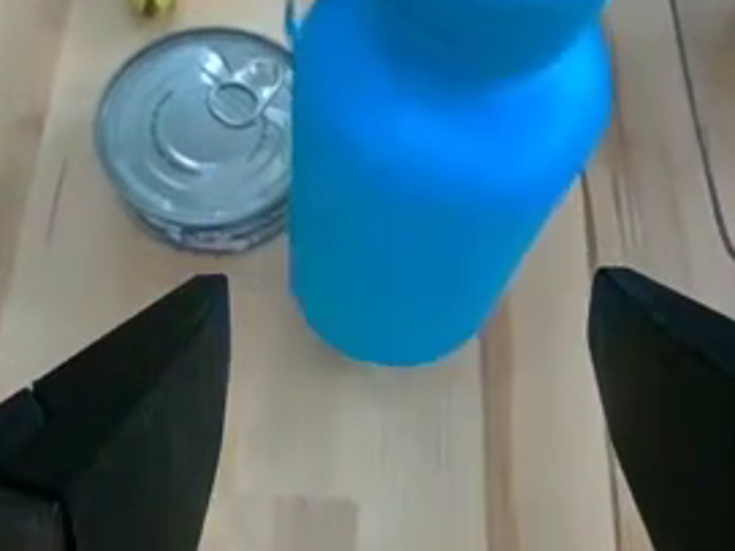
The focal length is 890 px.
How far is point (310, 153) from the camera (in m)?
0.202
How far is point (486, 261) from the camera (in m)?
0.216
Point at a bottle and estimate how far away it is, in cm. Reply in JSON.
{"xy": [446, 126], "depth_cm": 17.2}
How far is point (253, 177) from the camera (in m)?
0.323
